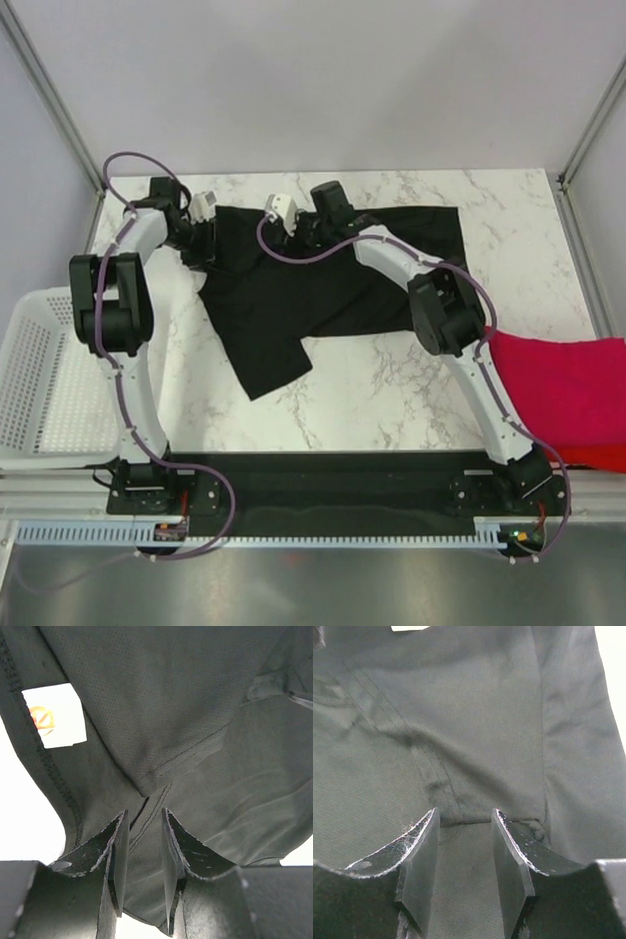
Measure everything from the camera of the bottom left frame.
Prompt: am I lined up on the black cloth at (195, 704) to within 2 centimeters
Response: no

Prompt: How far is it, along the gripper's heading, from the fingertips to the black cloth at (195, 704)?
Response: 6.3 centimeters

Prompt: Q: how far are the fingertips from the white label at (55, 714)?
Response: 7.3 centimeters

